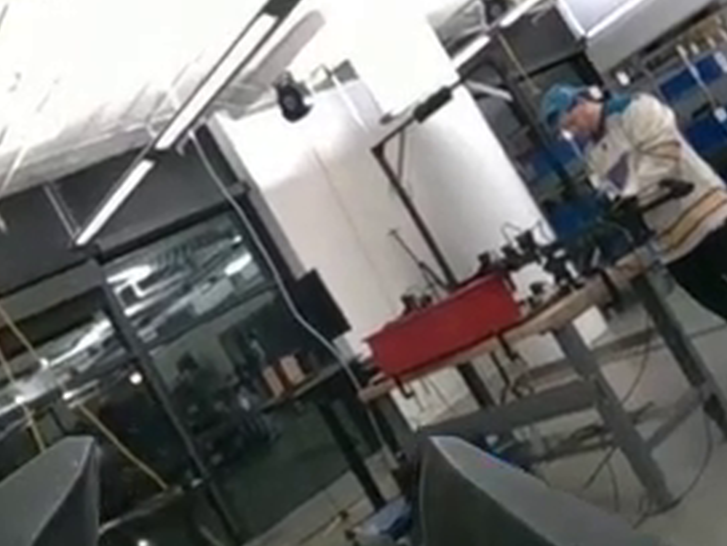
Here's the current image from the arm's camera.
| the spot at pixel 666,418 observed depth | 12.2 ft. |
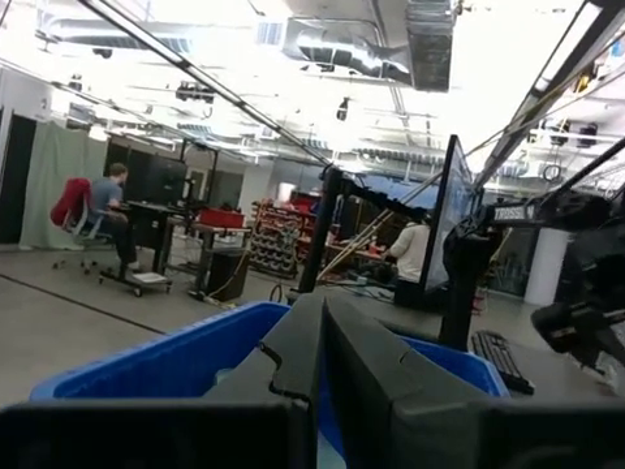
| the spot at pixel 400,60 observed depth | 13.7 ft. |
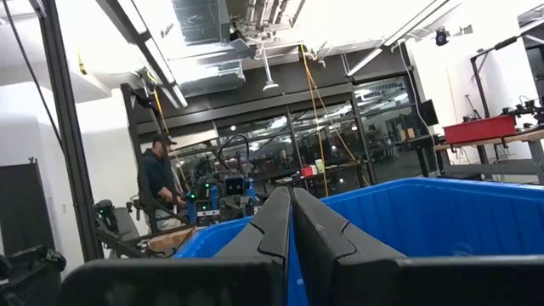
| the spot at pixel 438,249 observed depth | 1.6 ft. |
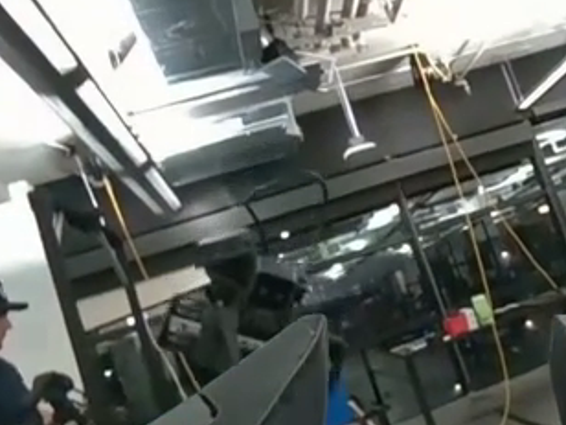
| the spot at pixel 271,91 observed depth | 13.2 ft. |
